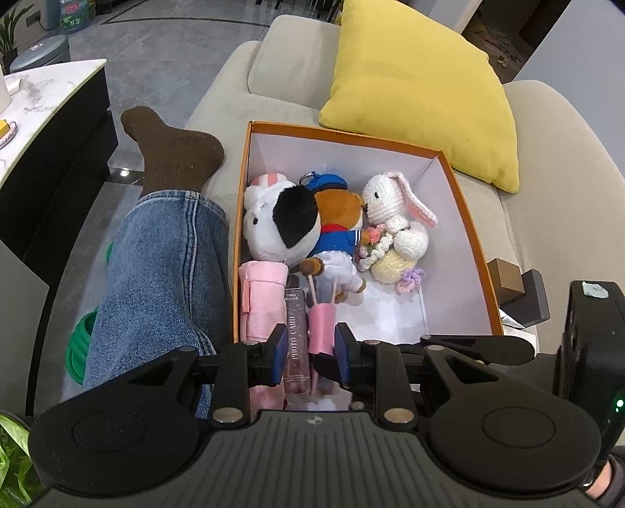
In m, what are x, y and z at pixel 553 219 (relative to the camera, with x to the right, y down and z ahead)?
(0.461, -0.085, 0.408)

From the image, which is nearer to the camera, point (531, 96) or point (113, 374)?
point (113, 374)

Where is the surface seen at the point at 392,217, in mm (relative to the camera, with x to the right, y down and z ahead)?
(82, -46, 283)

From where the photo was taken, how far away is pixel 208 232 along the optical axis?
271mm

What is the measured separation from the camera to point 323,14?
1835 millimetres

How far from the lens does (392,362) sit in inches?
3.33

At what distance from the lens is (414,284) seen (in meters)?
0.29

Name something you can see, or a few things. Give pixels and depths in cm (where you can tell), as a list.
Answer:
- blue sailor suit (336, 234): 27.9 cm
- beige sofa (566, 203)
- pink pouch (262, 304): 19.6 cm
- yellow cushion (421, 86): 40.4 cm
- glittery photo card pack (294, 340)
- pink card sleeve (322, 324)

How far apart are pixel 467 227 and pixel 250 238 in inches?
8.05

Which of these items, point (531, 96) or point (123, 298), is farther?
point (531, 96)

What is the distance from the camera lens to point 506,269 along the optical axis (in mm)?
319

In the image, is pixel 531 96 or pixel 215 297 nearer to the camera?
pixel 215 297

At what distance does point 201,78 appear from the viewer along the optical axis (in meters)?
1.08

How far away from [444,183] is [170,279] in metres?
0.28

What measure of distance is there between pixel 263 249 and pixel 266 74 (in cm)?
44.1

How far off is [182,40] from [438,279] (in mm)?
1860

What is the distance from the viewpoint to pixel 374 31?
0.39 meters

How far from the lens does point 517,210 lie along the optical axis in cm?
48.7
